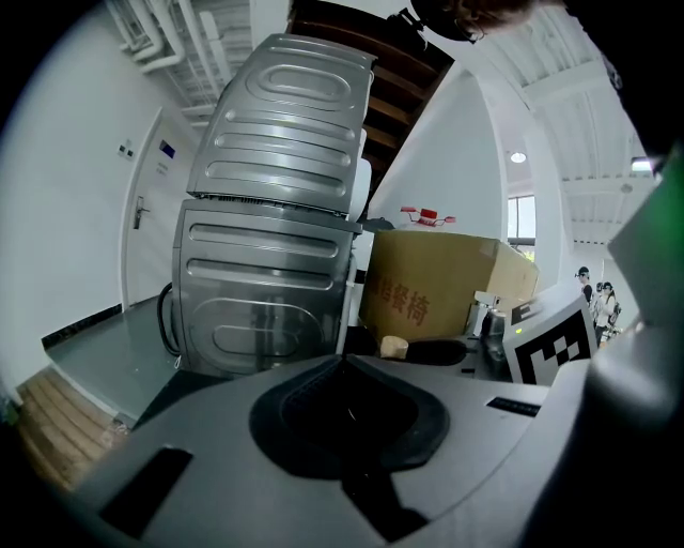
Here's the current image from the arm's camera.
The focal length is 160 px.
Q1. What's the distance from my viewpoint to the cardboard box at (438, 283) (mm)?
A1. 393 millimeters

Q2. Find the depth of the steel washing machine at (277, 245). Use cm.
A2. 39.8 centimeters

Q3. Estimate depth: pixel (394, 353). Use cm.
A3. 16.1 centimeters

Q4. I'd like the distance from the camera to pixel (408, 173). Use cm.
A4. 139.9 centimeters

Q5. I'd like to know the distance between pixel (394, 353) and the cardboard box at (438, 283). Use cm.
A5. 31.1 centimeters

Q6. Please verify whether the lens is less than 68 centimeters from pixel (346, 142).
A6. yes

